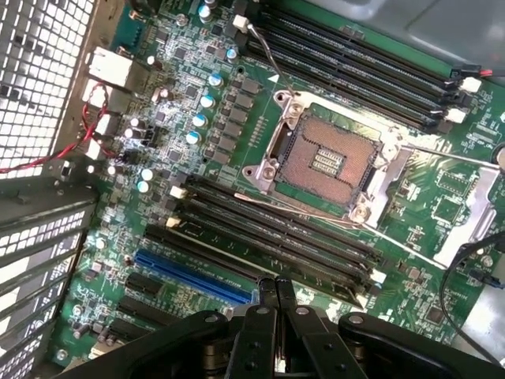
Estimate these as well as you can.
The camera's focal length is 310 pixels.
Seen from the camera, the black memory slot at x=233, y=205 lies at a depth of 222 millimeters.
